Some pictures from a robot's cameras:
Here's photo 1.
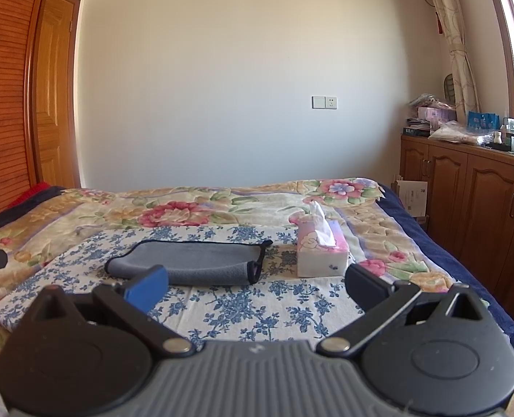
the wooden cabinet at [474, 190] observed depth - 91 cm
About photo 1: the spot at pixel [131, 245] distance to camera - 59 cm
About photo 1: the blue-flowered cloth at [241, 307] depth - 38 cm
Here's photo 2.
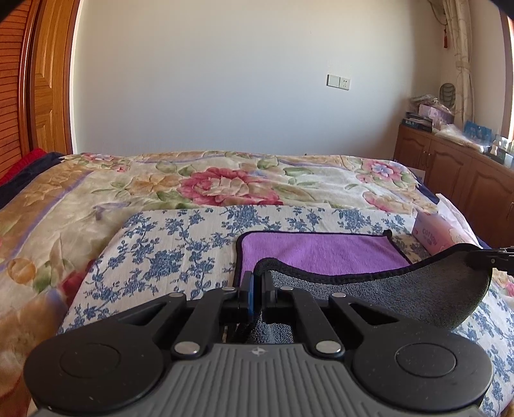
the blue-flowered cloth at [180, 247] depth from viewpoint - 33 cm
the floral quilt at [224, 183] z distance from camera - 63 cm
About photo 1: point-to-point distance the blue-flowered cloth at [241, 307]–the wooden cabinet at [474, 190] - 115 cm
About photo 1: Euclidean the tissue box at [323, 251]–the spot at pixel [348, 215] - 41 cm
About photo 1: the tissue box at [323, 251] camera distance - 43 cm
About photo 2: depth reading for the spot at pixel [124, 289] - 25 cm
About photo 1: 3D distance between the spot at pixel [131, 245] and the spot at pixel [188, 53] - 148 cm
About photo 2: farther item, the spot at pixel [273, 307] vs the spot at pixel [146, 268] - The spot at pixel [146, 268]
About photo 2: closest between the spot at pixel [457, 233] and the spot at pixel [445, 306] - The spot at pixel [445, 306]
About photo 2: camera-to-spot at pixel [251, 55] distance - 121 cm
